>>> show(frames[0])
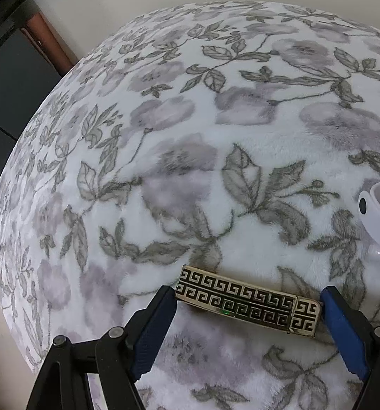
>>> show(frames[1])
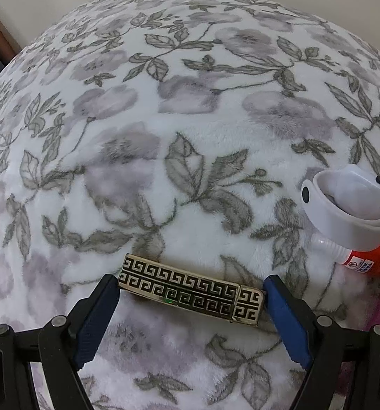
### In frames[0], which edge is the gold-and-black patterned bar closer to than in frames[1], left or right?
right

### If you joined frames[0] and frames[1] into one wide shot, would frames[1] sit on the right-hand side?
yes

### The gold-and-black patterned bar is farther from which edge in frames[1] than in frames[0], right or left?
right

